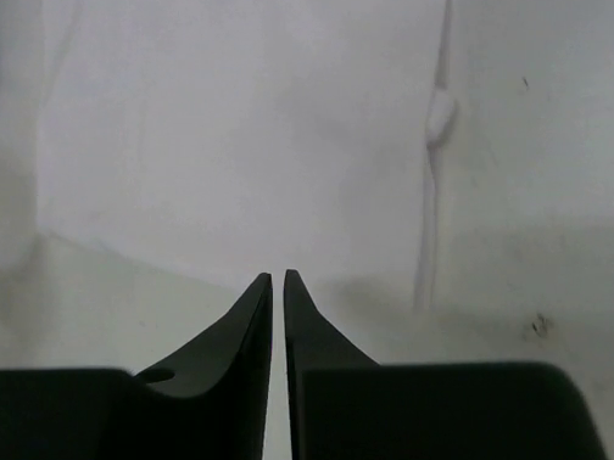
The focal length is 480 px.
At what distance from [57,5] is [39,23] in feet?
0.117

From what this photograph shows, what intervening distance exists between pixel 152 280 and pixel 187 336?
4.5 centimetres

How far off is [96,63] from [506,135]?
0.282 m

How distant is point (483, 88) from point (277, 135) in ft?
0.315

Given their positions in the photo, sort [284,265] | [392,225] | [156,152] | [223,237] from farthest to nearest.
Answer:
[156,152] > [223,237] > [284,265] > [392,225]

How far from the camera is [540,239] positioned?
0.512 feet

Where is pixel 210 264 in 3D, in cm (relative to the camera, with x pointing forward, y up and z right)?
(26.2, -1.9, -5.3)

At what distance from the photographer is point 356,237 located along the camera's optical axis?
0.201 meters

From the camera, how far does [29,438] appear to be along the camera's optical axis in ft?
0.101

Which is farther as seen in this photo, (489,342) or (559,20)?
(489,342)

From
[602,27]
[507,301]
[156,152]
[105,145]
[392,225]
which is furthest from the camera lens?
[105,145]

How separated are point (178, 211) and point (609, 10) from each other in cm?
22.0

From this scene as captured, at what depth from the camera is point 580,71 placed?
0.145m

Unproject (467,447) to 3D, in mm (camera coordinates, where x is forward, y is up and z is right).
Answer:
(31, -14, 10)

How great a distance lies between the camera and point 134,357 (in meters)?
0.320

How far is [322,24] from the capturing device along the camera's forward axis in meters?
0.203

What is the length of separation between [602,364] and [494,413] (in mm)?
142

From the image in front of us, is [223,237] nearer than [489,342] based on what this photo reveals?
No

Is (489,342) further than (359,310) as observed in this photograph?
No

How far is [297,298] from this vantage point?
0.120m

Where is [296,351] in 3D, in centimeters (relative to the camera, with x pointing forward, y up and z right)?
(8.6, -2.2, -0.2)

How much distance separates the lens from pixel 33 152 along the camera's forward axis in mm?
404

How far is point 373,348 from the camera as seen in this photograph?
0.656 ft
